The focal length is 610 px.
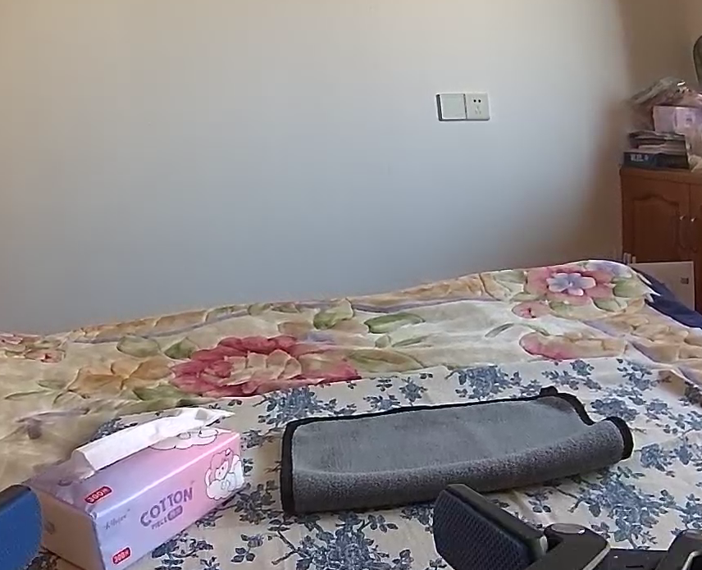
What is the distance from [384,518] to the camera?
0.429 m

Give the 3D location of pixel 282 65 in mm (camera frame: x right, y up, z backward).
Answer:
(-188, 673, -1775)

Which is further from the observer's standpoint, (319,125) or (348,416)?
(319,125)

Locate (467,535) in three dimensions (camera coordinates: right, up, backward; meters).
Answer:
(0.026, -0.052, -0.120)

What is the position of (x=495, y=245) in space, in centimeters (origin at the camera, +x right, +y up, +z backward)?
(48.0, 13.4, -198.3)

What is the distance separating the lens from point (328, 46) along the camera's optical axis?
70.37 inches

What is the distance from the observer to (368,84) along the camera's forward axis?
182.9 centimetres

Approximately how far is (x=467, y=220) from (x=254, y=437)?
58.56 inches

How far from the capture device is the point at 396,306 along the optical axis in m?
1.092

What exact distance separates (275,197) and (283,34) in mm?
511

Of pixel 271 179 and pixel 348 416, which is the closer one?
pixel 348 416

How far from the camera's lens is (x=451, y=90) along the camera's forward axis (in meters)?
1.870

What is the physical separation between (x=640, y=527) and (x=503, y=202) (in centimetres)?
166.0

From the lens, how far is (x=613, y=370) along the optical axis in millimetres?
720

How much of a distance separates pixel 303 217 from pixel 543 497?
4.924 ft

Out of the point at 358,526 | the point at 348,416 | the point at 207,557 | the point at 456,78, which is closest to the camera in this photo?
the point at 207,557

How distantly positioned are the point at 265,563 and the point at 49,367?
25.57 inches

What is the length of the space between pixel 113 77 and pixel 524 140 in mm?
1313

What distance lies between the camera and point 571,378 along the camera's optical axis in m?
0.707

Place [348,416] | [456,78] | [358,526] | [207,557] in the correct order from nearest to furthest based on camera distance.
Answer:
[207,557] < [358,526] < [348,416] < [456,78]

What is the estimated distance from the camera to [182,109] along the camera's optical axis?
174.9 centimetres

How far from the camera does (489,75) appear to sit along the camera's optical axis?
6.165 feet
